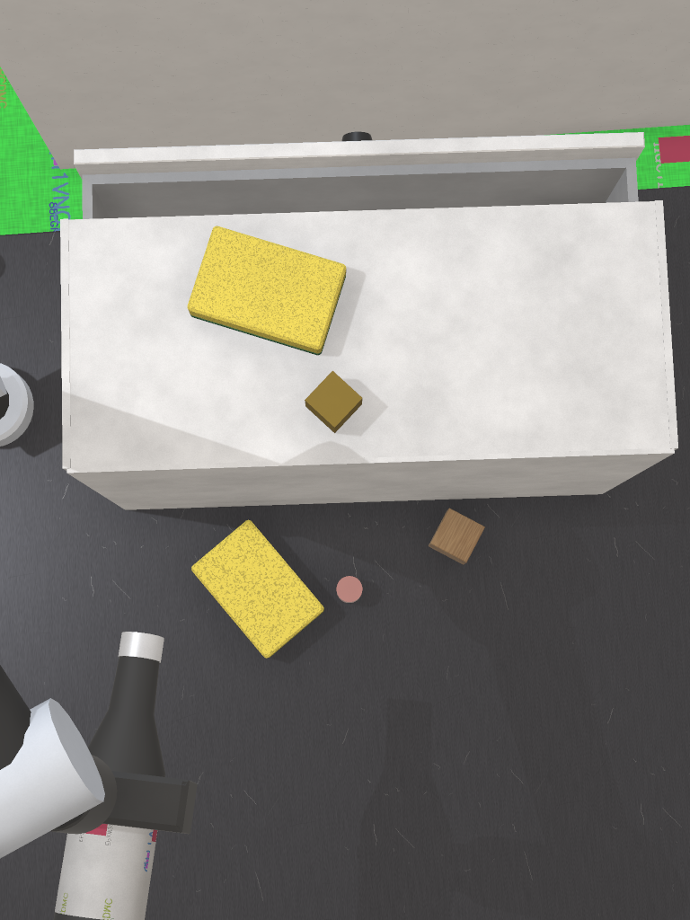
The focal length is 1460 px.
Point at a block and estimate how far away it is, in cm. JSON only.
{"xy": [333, 402], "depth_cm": 107.7}
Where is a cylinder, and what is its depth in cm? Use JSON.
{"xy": [349, 589], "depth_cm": 136.0}
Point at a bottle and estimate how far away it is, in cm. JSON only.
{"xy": [125, 745], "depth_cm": 98.8}
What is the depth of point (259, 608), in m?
1.350
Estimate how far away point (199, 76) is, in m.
1.953
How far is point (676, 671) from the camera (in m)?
1.385
